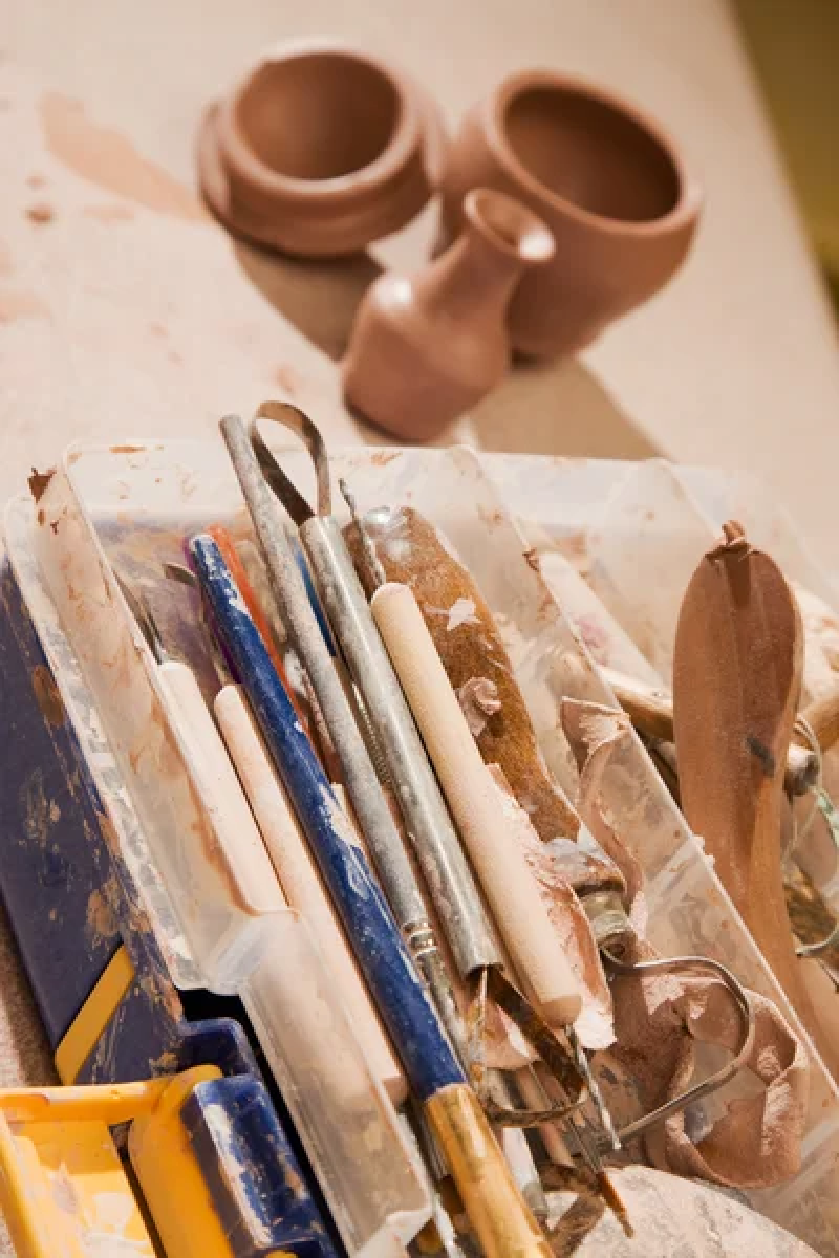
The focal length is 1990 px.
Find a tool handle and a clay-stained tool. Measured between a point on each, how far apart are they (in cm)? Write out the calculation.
Tool handle: pixel (374, 940), depth ~ 37.6 cm
Clay-stained tool: pixel (338, 718), depth ~ 40.8 cm
Offset in the image plane ~ 4.1 cm
Depth offset = 40.8 - 37.6 = 3.2 cm
Straight-line distance = sqrt(offset in the image plane**2 + depth offset**2) = sqrt(4.1**2 + 3.2**2) = 5.2 cm
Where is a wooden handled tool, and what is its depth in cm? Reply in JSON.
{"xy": [477, 806], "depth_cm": 40.5}
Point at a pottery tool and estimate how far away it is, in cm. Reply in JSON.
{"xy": [420, 806], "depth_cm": 40.1}
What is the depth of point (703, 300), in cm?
80.3
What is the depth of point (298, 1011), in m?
0.370
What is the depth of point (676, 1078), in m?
0.408
